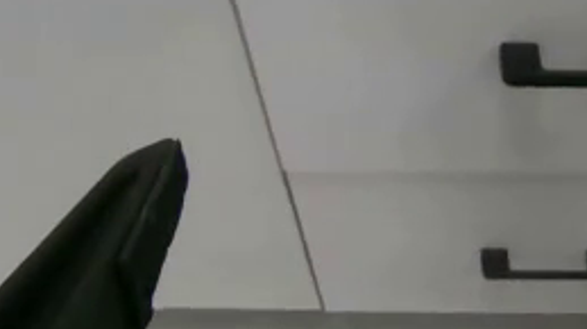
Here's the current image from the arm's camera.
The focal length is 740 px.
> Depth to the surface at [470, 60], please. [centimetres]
Roughly 40.6 cm from the viewpoint.
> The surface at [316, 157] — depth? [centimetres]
It's 48.9 cm away.
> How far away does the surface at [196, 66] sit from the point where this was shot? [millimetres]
I'd say 446 mm.
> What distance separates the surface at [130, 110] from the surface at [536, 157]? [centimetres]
Straight line: 25.5 cm.
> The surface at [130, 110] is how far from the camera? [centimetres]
The camera is 48.2 cm from the surface at [130, 110].
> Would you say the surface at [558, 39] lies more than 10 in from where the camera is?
Yes.
